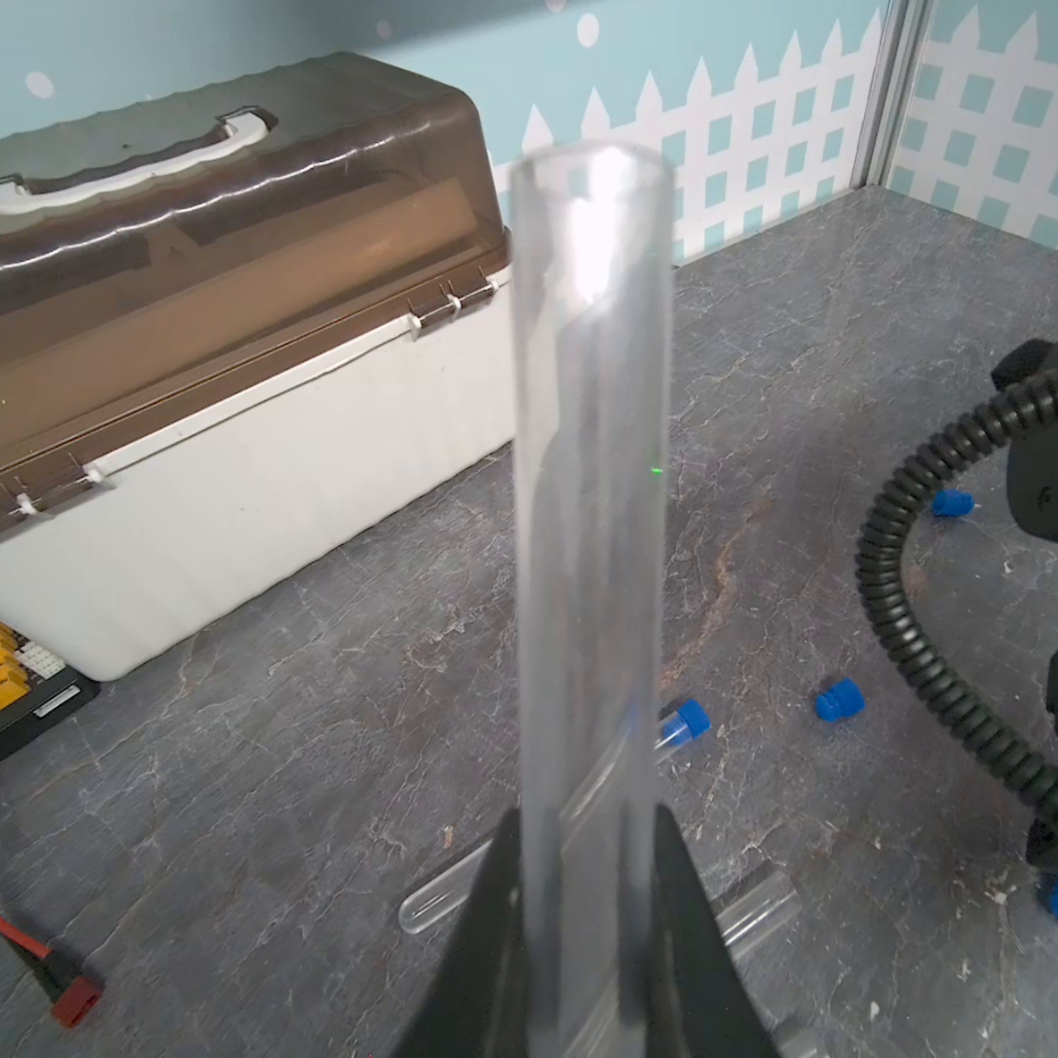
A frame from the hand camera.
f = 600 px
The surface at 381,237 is 0.17 m above the table.
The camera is 0.30 m above the table.
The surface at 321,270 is 0.17 m above the table.
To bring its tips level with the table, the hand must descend 0.19 m.
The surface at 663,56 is 0.17 m above the table.
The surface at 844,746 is 0.00 m above the table.
